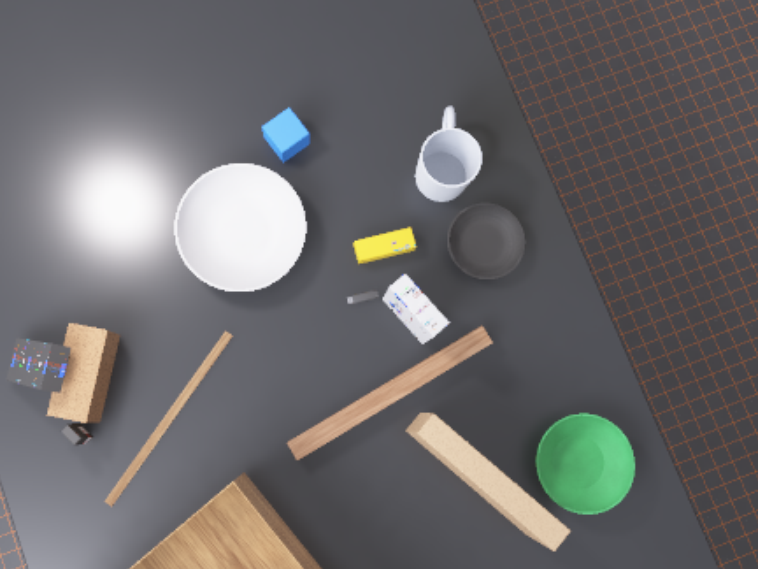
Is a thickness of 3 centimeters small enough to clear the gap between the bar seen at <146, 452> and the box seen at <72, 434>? yes
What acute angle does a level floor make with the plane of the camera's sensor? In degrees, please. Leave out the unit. 10
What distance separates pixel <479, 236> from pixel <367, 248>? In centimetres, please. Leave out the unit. 15
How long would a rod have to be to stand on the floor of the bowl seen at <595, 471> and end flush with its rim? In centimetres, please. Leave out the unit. 3
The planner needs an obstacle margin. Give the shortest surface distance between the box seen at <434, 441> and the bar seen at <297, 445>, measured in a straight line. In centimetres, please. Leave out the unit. 3
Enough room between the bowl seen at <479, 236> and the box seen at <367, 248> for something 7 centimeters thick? no
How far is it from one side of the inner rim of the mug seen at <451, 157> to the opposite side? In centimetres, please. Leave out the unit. 7
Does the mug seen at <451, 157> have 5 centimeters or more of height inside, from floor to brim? yes
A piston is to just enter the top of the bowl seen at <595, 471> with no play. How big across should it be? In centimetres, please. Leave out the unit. 12
